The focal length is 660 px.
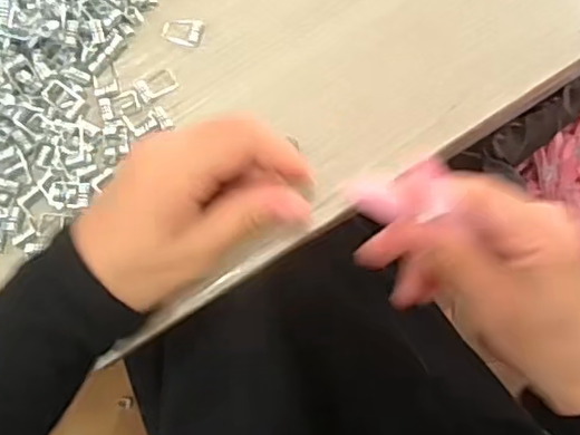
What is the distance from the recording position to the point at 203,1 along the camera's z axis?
0.385 m

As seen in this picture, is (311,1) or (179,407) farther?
(179,407)

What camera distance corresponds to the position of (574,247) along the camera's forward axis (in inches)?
11.87

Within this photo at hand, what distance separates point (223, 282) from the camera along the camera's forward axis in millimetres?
352

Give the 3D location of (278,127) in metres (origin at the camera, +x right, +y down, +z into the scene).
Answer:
(-0.007, -0.052, 0.371)

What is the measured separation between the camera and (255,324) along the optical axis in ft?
1.859

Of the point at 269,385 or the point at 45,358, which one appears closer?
the point at 45,358

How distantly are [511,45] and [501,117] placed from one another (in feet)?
0.147

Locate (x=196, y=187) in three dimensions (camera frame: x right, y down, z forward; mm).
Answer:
(-38, -12, 268)

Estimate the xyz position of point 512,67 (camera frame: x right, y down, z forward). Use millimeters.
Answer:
(130, -88, 377)

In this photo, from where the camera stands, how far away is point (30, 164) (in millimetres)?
361

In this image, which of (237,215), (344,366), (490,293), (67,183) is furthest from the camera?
(344,366)

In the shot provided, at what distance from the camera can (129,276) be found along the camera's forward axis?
275 mm

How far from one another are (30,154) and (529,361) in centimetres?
27.8

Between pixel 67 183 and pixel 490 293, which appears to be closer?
pixel 490 293

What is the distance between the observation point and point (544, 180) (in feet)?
2.659

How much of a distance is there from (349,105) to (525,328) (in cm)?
15.2

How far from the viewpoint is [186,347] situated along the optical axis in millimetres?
573

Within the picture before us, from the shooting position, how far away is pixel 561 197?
0.800m

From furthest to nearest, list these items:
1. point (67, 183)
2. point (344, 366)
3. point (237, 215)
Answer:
point (344, 366) → point (67, 183) → point (237, 215)

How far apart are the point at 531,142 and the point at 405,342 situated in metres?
0.312

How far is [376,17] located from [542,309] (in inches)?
7.49

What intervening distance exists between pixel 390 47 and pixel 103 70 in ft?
0.555
